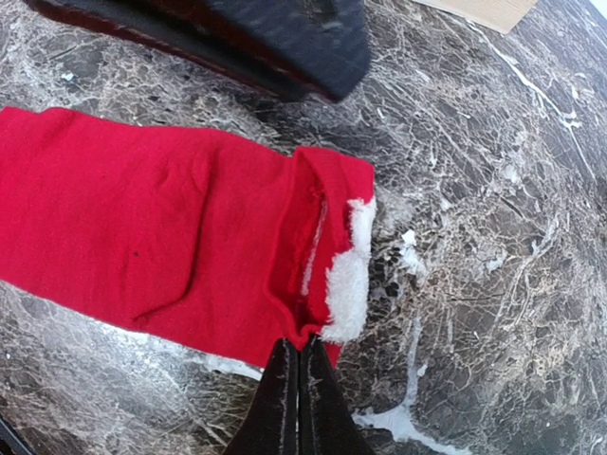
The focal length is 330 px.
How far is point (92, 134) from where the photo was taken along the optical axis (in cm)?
11.3

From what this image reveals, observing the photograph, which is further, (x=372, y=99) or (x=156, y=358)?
(x=372, y=99)

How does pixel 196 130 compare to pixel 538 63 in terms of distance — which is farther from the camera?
pixel 538 63

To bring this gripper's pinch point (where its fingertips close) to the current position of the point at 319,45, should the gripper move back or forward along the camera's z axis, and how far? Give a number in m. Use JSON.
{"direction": "back", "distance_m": 0.023}

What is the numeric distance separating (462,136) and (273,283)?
0.381 feet

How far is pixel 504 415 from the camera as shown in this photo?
11.4cm

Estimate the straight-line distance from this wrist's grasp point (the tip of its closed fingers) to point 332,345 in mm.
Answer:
33

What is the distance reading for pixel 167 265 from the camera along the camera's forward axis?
0.346ft

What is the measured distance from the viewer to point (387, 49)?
0.148m

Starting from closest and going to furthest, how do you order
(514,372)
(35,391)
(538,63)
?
1. (35,391)
2. (514,372)
3. (538,63)

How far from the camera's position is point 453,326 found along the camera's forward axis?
0.396 feet

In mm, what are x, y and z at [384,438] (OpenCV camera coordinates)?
(36, 83, 107)

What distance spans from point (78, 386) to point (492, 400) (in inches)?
6.92

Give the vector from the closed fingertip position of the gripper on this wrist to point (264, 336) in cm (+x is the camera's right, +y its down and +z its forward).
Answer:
(-1.1, 0.7, 2.6)

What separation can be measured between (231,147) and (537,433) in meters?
0.206

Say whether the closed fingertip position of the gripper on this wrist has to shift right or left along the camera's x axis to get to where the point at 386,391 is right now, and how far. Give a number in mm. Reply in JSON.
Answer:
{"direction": "right", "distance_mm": 35}

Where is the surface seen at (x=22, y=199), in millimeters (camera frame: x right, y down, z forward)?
(-111, -12, 100)

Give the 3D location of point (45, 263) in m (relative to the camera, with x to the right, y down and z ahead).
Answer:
(-0.095, 0.014, 0.099)

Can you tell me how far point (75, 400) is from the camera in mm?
94

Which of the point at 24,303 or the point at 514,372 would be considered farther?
the point at 514,372

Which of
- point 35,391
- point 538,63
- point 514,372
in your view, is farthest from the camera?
point 538,63

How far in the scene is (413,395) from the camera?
0.112 meters

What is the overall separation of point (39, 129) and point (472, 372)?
0.217 metres

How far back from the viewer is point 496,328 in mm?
123

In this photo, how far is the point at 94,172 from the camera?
10.8cm

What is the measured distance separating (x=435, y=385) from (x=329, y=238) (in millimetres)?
77

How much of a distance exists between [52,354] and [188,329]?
6.0 centimetres
